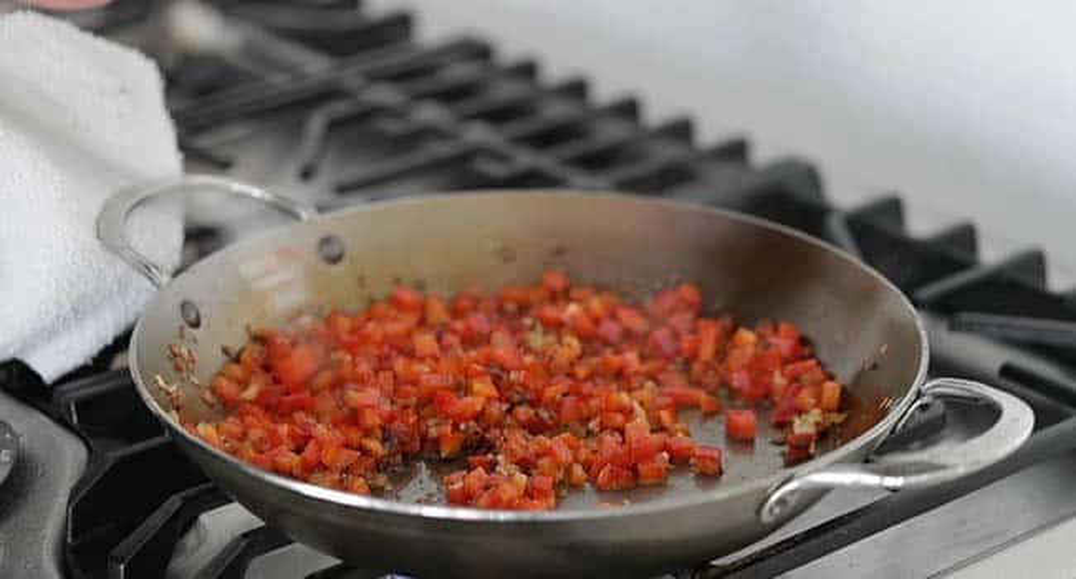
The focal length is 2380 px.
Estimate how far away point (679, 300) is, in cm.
101.3
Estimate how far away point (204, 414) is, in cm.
93.0
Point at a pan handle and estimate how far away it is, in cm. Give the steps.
Pixel: (917, 460)
Opposite edges: (758, 513), (1030, 407)
Apparent size = √((1030 - 758)² + (513 - 407)²) = 292 px
Physical size ≈ 9.5 cm
Distance = focal length · physical size / apparent size = 2380 · 9.5 / 292 = 77.4 cm
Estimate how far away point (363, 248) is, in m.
1.017
